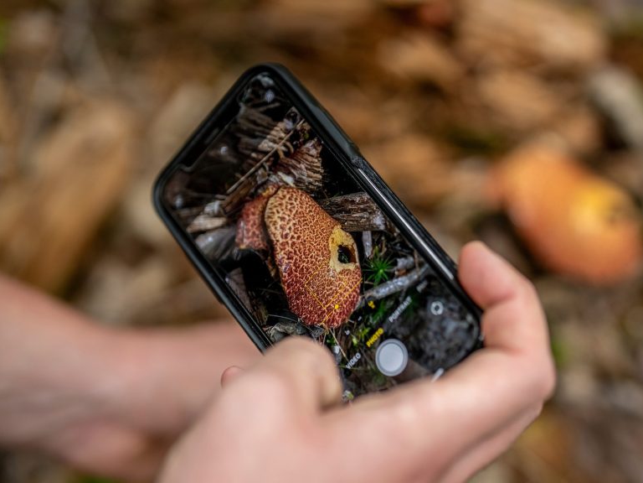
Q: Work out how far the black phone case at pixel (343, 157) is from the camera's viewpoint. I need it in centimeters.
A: Somewhere near 35.8 cm.
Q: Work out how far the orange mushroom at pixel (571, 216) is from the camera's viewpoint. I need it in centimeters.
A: Somewhere near 57.9 cm.
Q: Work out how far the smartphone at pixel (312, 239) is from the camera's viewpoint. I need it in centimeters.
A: Somewhere near 36.4 cm.
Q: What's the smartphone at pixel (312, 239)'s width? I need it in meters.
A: Roughly 0.084 m.
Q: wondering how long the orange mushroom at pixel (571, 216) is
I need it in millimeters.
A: Looks like 113 mm.
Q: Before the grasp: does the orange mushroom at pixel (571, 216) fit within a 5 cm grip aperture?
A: no
